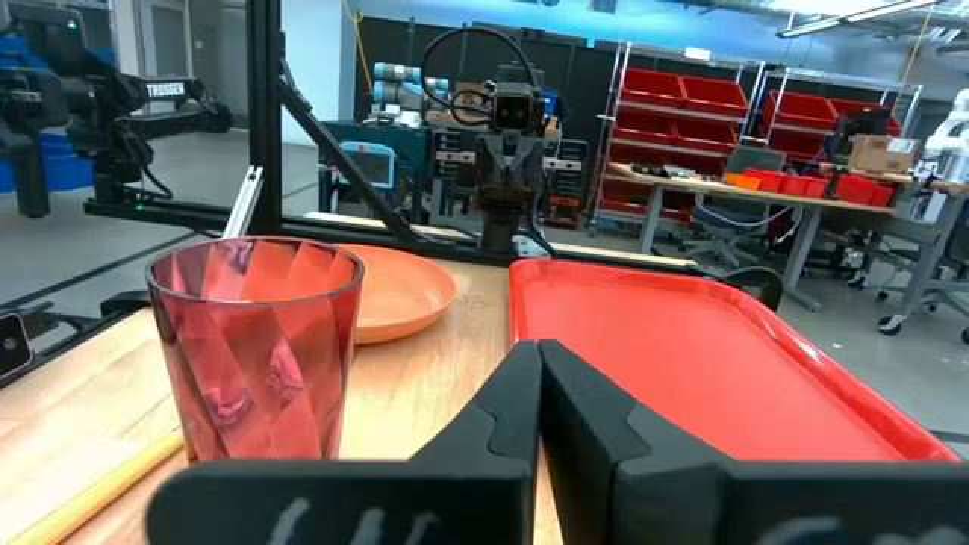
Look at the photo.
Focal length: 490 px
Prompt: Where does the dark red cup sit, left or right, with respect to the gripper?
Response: left

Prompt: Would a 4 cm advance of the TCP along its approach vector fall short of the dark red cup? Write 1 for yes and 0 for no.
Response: 1

